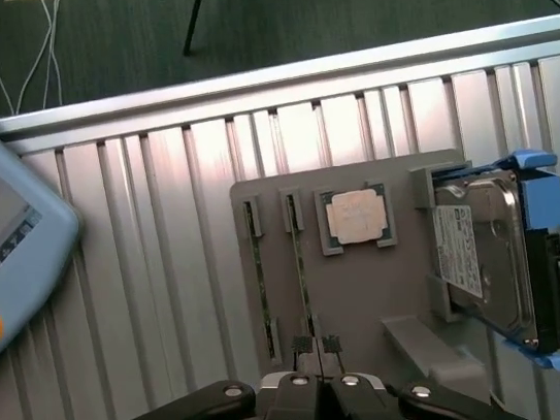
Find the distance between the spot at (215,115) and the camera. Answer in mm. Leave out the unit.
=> 371
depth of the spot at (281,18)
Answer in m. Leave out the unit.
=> 1.201
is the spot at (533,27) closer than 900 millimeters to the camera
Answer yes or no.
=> Yes
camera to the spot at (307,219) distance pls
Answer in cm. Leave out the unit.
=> 35.8
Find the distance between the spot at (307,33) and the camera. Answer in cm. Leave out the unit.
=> 119.6
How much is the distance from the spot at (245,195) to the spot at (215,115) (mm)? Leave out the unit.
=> 79
